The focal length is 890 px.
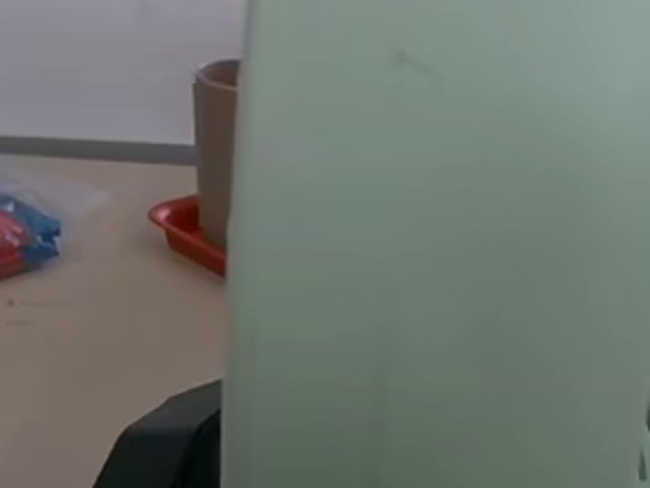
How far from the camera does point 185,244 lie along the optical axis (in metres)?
0.500

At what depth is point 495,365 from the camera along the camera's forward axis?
0.053 m

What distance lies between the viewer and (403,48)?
0.054m

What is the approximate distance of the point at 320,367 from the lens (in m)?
0.054

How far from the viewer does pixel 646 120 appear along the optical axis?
53mm

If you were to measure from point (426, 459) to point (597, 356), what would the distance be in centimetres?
1.2

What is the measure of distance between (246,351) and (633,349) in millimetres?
24

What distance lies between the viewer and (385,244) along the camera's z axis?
0.053 m

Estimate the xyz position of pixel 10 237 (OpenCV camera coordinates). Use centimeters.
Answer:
(-15.2, -0.2, 47.2)

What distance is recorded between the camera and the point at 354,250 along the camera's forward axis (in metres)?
0.053

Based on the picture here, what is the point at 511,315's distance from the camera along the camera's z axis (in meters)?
0.053

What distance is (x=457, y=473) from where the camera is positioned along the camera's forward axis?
5.3cm

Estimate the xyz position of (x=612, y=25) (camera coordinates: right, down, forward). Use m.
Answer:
(0.017, -0.013, 0.053)

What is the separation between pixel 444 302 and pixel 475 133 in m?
0.010

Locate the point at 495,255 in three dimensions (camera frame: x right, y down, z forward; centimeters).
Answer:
(1.0, 0.1, 5.3)

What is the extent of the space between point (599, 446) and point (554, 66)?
0.023 m

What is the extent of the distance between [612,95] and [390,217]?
1.5 cm
